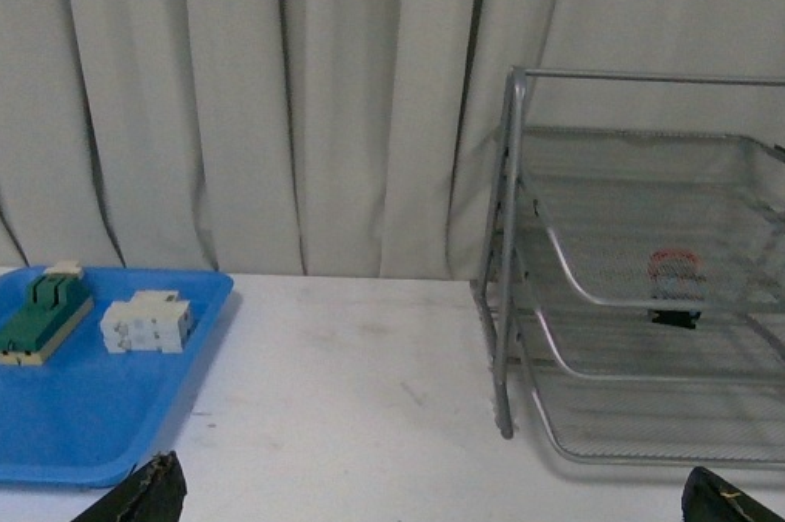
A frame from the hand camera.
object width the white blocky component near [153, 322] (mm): 85
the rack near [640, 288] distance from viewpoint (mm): 391
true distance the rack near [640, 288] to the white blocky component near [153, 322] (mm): 431
